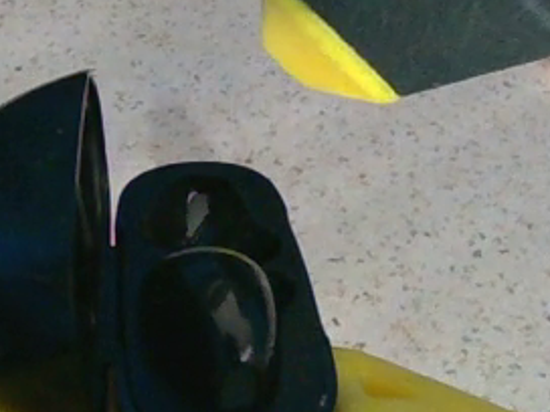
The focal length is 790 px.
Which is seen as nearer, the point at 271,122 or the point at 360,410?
the point at 360,410

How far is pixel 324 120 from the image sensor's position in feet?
1.14

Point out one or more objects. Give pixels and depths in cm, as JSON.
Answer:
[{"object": "charging case", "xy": [207, 370], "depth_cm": 6.6}]

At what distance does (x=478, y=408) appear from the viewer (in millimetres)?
74

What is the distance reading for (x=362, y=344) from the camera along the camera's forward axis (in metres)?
0.29

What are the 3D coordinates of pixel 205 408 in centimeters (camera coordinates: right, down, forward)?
(-0.6, 1.6, 6.7)

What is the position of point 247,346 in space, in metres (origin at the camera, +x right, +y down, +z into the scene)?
(-0.002, 0.011, 0.066)

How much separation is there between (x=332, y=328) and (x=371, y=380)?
21.1 cm

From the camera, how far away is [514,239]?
1.093ft

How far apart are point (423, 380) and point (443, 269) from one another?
0.792 feet

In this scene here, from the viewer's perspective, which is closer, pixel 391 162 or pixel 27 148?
pixel 27 148

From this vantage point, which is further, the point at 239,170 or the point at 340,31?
the point at 340,31

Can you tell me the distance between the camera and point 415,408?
73 mm

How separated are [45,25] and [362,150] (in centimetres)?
15.3

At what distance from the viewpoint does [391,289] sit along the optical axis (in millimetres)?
304

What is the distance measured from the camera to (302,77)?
0.18 m

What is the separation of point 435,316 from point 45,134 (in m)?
0.25

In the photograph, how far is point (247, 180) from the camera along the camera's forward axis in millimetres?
96
